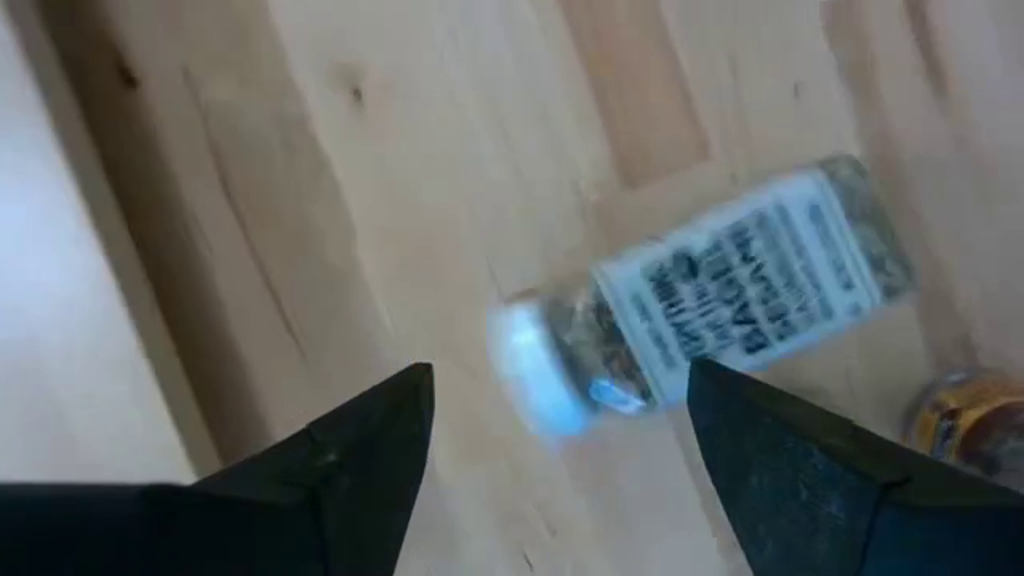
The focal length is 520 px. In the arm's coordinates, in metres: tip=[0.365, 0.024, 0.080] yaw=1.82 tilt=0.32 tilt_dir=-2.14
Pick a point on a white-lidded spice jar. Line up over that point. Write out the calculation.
White-lidded spice jar: at (738, 288)
Where the gripper would land: (577, 351)
Error right in the image ~ 0.040 m
Error up in the image ~ 0.017 m
Image right, in the arm's axes = (cos(yaw), sin(yaw)) = (cos(1.82), sin(1.82)) = (-0.247, 0.969)
Image up, in the arm's axes = (-sin(yaw), cos(yaw)) = (-0.969, -0.247)
Move = error right * image right + error up * image up = 0.040 * (-0.247, 0.969) + 0.017 * (-0.969, -0.247) = (-0.026, 0.035) m
New position = tip + move = (0.365, 0.024) + (-0.026, 0.035) = (0.339, 0.059) m
Length of the move = sqrt((-0.026)**2 + 0.035**2) = 0.044 m
Already lined up (within 0.02 m)? 0.044 >= 0.02, so no
